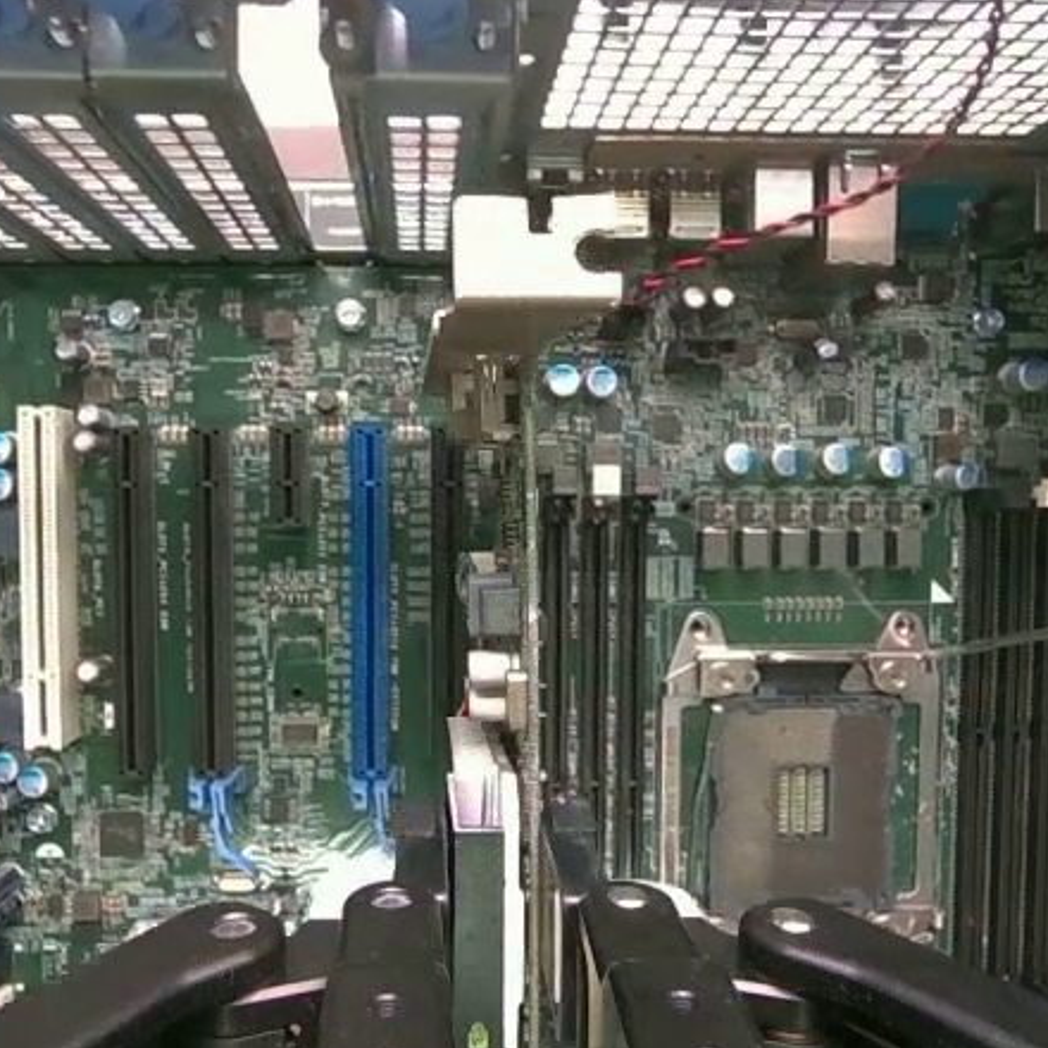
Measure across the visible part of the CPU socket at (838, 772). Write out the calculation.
Real size ≈ 7.6 cm
Edge pixels: (662, 771), (936, 774)
Size in the image = √((936 − 662)² + (774 − 771)²) = 274 px
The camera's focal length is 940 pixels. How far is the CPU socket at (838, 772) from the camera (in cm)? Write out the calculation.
Distance = focal length × real size ÷ size in the image = 940 × 7.6 ÷ 274 = 26.1 cm
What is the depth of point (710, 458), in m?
0.250
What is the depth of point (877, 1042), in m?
0.091
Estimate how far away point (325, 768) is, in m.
0.249
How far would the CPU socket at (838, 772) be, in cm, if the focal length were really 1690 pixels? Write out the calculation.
Distance = focal length × real size ÷ size in the image = 1690 × 7.6 ÷ 274 = 46.9 cm
